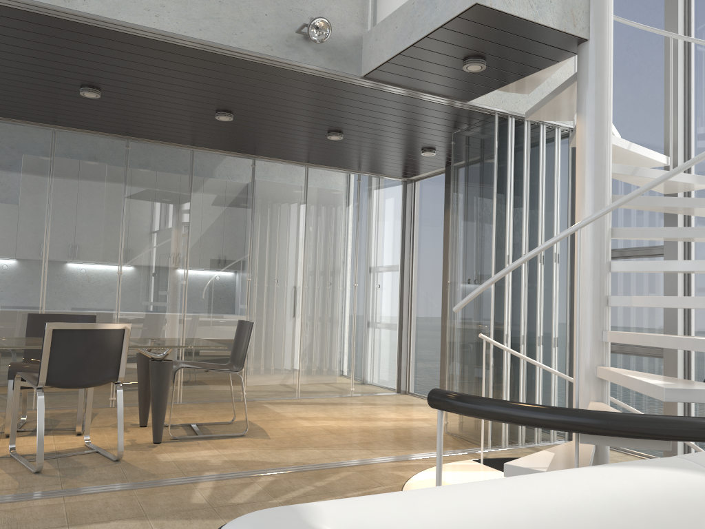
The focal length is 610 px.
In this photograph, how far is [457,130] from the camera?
5.52 metres

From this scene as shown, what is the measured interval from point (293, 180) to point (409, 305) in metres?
2.13

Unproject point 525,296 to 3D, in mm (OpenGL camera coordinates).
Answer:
(1417, -262, -4995)

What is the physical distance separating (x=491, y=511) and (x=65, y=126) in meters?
5.80

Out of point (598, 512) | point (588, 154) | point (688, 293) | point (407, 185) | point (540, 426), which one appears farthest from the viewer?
point (407, 185)

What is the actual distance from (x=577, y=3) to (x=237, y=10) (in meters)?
2.08

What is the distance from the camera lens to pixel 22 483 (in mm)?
3533

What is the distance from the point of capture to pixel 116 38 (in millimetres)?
3802

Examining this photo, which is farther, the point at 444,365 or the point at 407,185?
the point at 407,185

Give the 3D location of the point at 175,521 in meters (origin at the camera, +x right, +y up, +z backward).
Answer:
(-0.87, -1.27, -3.02)

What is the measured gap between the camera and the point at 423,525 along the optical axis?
1.16m

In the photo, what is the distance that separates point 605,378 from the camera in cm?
329

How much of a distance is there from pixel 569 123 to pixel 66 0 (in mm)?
3926

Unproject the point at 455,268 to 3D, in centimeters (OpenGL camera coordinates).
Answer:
(90, -4, -535)

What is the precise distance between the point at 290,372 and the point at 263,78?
3.60m

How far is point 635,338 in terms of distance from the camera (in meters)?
3.20

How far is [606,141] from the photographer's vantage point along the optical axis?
11.6 feet

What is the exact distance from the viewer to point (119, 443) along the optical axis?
404 centimetres

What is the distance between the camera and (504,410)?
266cm

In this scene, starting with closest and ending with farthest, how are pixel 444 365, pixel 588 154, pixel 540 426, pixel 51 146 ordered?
1. pixel 540 426
2. pixel 588 154
3. pixel 51 146
4. pixel 444 365

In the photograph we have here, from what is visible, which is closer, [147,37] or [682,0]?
[147,37]

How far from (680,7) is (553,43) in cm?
166

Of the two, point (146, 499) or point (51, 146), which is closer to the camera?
point (146, 499)
